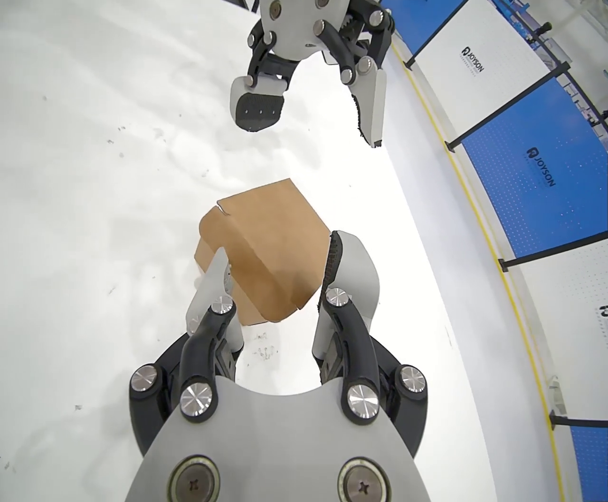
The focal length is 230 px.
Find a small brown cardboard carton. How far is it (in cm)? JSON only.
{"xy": [275, 241], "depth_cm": 13.8}
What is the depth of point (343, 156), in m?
0.38
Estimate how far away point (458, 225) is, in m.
1.90
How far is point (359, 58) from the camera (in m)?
0.15
